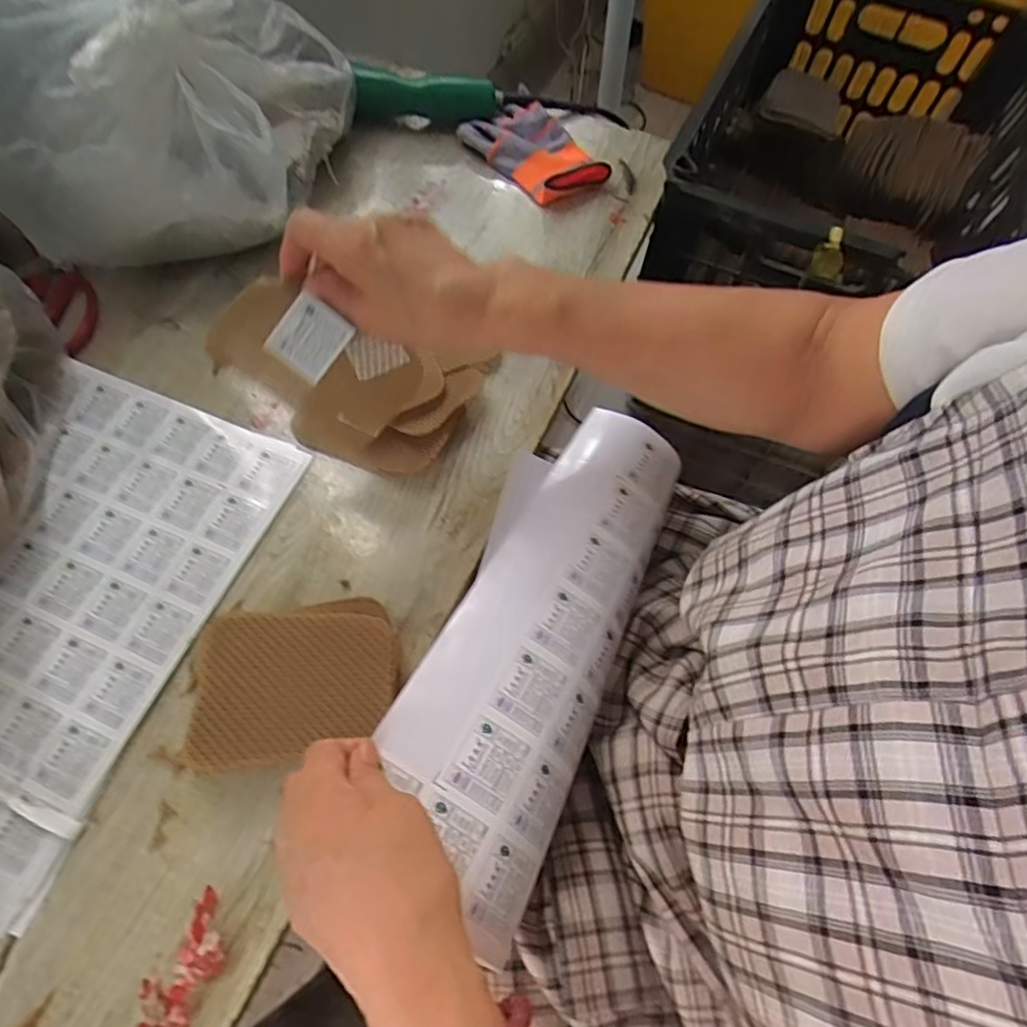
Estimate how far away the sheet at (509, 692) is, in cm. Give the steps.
Endpoints: (664, 441), (477, 961)
Physical size ≈ 33.8 cm
Apparent size = √((664 − 477)² + (961 − 441)²) = 553 px
Focal length ≈ 630 px
Distance = focal length × physical size ÷ apparent size = 630 × 33.8 ÷ 553 = 38.5 cm
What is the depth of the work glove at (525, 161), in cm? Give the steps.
Endpoints: (456, 131), (611, 175)
Physical size ≈ 15.7 cm
Apparent size = √((611 − 456)² + (175 − 131)²) = 161 px
Distance = focal length × physical size ÷ apparent size = 630 × 15.7 ÷ 161 = 61.4 cm
